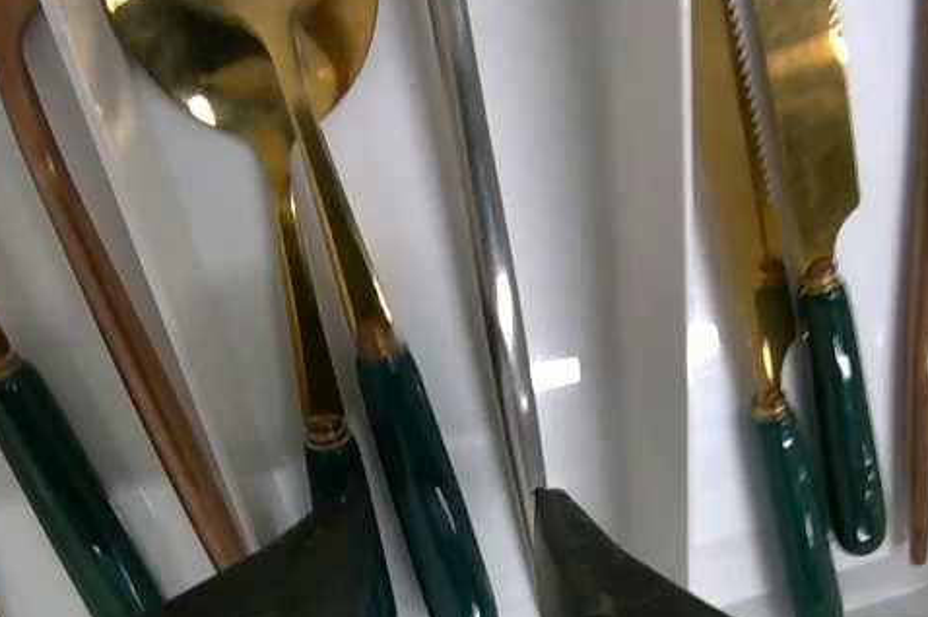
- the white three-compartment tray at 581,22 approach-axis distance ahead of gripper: 5.1 centimetres
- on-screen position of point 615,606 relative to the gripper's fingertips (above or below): below
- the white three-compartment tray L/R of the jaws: right
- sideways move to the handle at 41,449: 7.2 centimetres to the left
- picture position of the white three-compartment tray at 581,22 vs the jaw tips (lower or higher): higher
